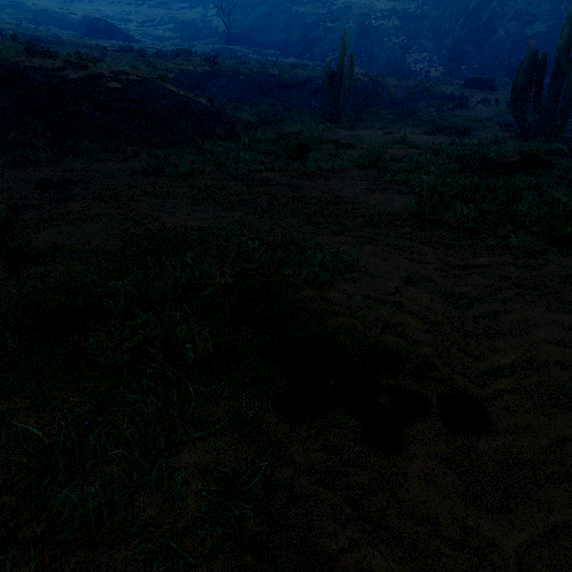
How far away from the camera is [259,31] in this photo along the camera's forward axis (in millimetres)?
53470

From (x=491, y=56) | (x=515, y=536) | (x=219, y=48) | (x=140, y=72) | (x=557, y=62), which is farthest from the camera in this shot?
(x=219, y=48)

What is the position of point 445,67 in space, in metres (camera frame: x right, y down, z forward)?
(16.97, -23.63, 39.38)

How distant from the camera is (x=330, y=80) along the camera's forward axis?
1898cm

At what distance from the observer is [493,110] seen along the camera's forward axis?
24968 millimetres

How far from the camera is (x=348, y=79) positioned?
17.8 metres

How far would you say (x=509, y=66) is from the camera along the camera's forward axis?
36.8 meters

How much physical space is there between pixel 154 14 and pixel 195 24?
11614mm

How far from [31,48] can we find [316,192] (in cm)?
1370

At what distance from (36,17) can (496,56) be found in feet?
184

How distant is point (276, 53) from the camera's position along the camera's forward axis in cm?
4942

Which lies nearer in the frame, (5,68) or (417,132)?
(5,68)

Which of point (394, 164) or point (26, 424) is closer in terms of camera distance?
point (26, 424)

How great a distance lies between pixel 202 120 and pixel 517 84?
38.8ft

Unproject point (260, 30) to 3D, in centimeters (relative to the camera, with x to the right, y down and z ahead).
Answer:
(-396, -3809, 5344)

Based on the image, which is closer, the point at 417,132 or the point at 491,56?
the point at 417,132

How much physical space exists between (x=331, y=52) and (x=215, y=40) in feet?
71.8

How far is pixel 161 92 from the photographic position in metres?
11.6

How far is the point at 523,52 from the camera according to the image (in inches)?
1460

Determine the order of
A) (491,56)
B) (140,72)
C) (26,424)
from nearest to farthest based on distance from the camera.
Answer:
(26,424), (140,72), (491,56)

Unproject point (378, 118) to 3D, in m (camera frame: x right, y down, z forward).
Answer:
(5.83, -10.73, 23.31)

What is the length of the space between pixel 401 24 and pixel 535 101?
40807mm

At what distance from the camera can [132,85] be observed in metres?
11.1
